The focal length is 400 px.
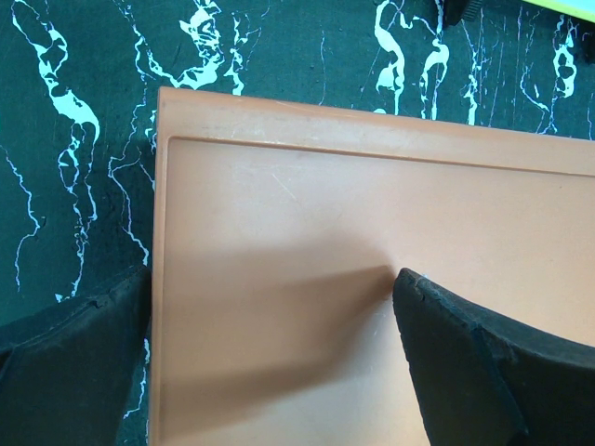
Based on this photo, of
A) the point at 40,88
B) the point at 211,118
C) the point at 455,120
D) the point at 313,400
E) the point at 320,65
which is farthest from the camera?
the point at 455,120

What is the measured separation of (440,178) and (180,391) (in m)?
0.118

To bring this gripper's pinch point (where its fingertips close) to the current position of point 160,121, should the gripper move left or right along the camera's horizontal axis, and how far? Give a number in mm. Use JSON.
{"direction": "left", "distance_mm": 31}

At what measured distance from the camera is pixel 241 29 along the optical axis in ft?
0.870

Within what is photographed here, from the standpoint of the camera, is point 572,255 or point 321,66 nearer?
point 572,255

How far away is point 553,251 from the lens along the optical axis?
0.569 ft

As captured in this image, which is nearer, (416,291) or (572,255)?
(416,291)

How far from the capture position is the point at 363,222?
0.472 ft

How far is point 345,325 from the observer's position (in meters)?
0.147

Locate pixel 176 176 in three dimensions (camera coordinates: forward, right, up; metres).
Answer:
(0.122, -0.037, 0.014)

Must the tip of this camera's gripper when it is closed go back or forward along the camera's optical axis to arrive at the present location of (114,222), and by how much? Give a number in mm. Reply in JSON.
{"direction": "forward", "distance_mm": 102}

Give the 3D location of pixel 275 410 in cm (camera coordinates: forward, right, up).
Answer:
(14.2, -0.8, -6.7)

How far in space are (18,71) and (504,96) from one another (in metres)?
0.351

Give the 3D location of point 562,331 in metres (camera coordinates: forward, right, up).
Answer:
(0.182, 0.118, -0.048)

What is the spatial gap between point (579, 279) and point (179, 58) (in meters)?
0.250

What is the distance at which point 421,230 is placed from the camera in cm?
15.1

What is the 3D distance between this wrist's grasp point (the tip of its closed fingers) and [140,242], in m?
0.143

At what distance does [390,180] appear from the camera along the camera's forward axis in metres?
0.145

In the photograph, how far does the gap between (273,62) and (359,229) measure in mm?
176

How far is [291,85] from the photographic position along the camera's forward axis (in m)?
0.279

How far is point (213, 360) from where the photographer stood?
0.133 meters

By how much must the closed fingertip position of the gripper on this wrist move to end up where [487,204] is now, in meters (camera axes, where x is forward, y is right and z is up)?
(0.010, 0.083, 0.026)

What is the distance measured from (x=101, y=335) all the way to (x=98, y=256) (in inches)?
6.58

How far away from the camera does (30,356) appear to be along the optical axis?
0.235 ft

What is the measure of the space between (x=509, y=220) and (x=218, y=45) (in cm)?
20.4

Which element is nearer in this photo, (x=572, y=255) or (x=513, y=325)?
(x=513, y=325)

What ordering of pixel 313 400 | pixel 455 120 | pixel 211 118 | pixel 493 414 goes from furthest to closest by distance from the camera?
1. pixel 455 120
2. pixel 313 400
3. pixel 211 118
4. pixel 493 414
